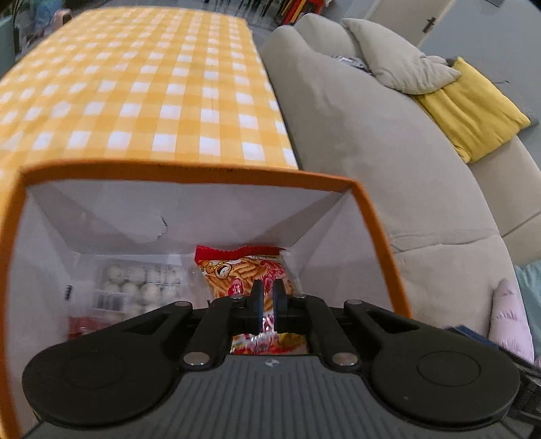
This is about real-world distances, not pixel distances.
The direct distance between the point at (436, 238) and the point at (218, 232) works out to 0.404m.
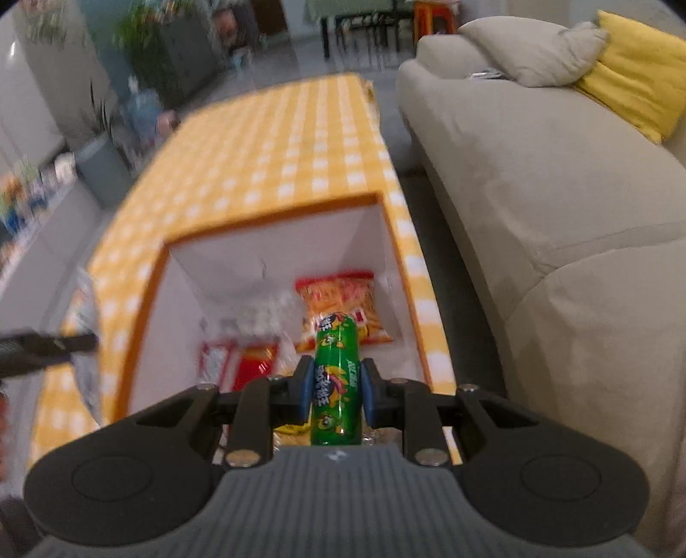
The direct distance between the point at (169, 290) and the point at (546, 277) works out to 0.452m.
